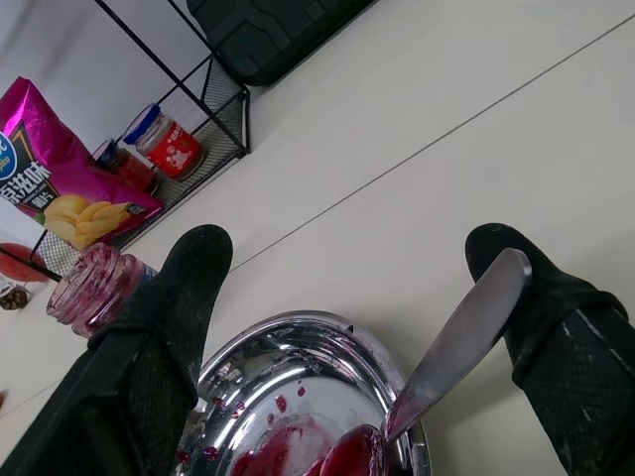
[request] Who's farther from the camera here, the spoon at pixel x=438, y=365 or the surface at x=293, y=174?
1) the spoon at pixel x=438, y=365
2) the surface at x=293, y=174
[reply] 2
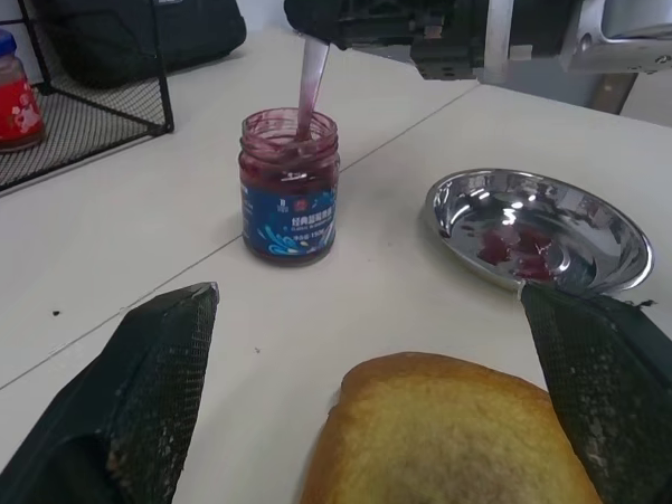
[request] Who's farther from the camera here, the surface at x=423, y=446 or the slim silver spoon at pixel x=310, y=77?
1) the surface at x=423, y=446
2) the slim silver spoon at pixel x=310, y=77
[reply] 2
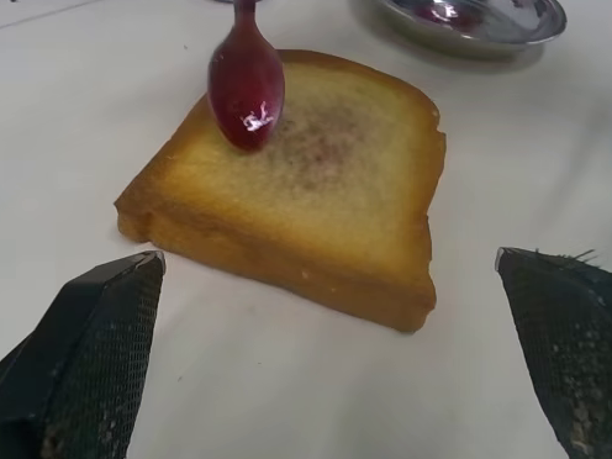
[request] Who's farther from the camera here, the surface at x=362, y=332 or the steel dish at pixel x=464, y=4?
1) the steel dish at pixel x=464, y=4
2) the surface at x=362, y=332
[reply] 1
